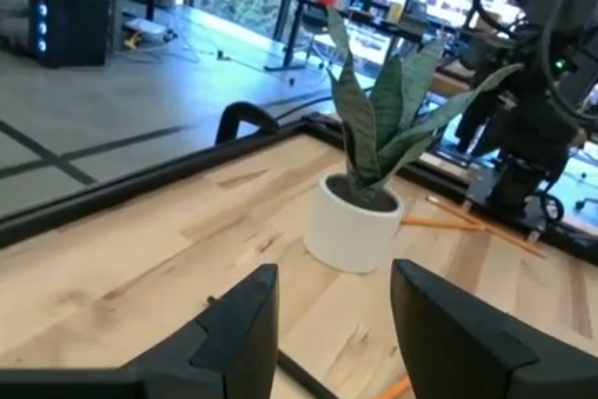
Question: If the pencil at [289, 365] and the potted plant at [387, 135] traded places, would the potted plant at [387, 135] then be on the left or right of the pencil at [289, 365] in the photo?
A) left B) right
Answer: A

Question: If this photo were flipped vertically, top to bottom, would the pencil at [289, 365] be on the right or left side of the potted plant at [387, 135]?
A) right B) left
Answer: B

